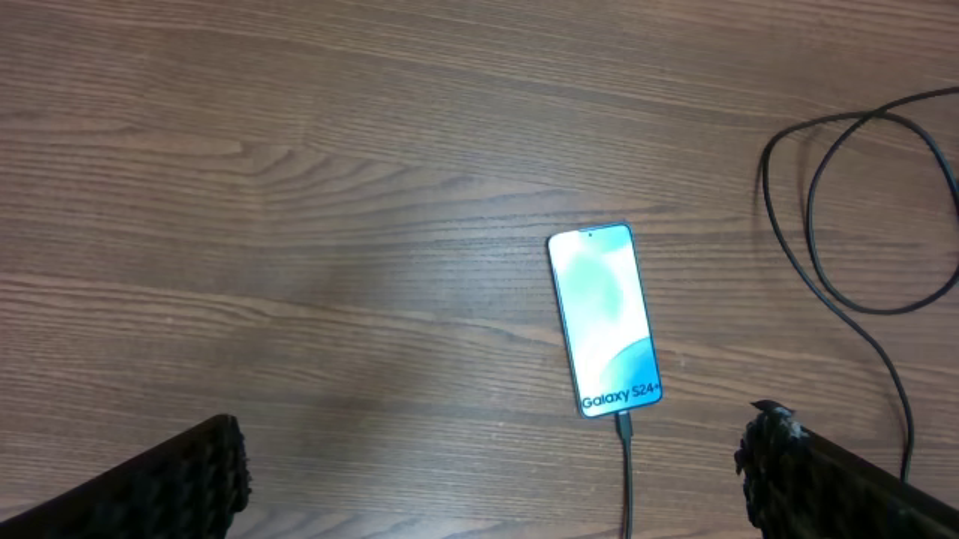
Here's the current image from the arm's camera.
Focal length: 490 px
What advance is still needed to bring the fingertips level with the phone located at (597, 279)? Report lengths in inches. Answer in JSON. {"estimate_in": 11.7}
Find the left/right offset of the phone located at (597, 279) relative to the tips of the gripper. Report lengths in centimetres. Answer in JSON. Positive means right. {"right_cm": 9.9}
